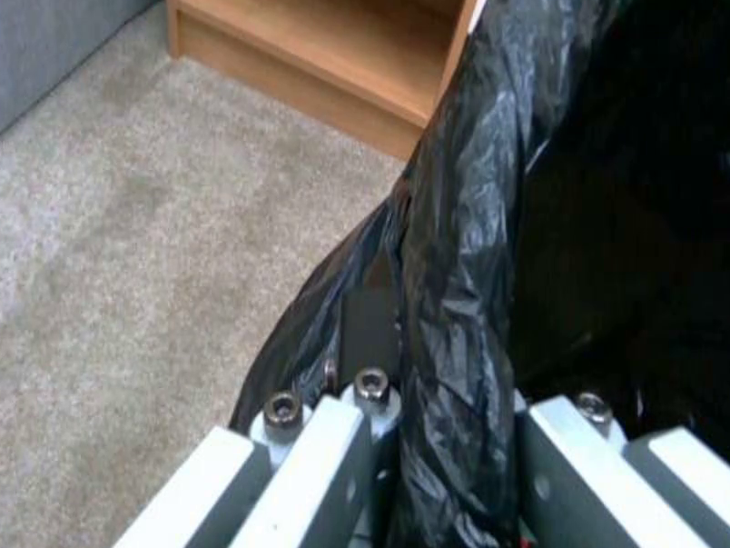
**Question:** Check which of pixel (274, 116) and pixel (27, 327) is farther from the camera.
**Answer:** pixel (274, 116)

**Question:** Could you estimate how far pixel (167, 430) is from the camera, in inches?
**Answer:** 14.2 inches

**Question:** does pixel (307, 38) sit closer to the lens than pixel (18, 385) does
Answer yes or no.
**Answer:** no

**Question:** Find the distance between pixel (282, 154) and the camera. (in inches)
**Answer:** 22.9 inches

